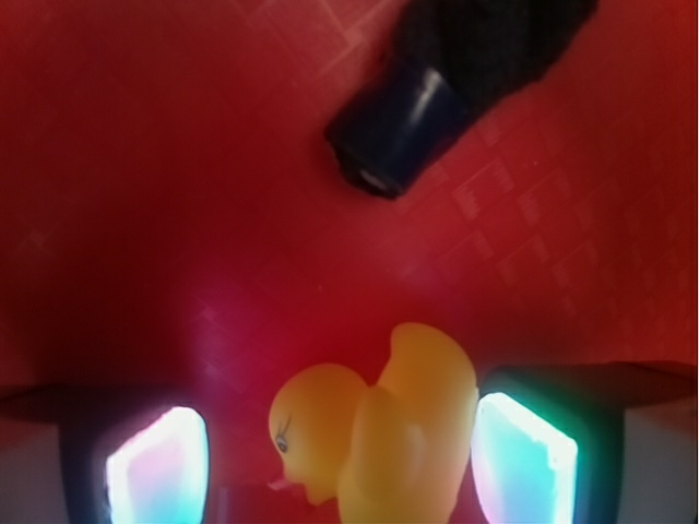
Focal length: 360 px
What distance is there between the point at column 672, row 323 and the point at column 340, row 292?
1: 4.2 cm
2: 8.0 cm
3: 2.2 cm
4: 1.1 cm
2
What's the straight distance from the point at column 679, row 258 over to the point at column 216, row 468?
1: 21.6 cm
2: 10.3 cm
2
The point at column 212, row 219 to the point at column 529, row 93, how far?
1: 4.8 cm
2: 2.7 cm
1
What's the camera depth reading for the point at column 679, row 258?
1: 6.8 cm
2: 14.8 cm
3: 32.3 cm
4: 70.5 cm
1
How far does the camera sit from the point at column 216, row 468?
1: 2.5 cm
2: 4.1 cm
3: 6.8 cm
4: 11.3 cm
3
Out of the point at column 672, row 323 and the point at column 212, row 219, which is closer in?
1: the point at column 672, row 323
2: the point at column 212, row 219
2
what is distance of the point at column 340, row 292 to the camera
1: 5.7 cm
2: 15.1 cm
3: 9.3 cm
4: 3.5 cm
1
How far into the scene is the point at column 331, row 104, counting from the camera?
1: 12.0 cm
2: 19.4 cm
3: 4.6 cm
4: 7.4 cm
3
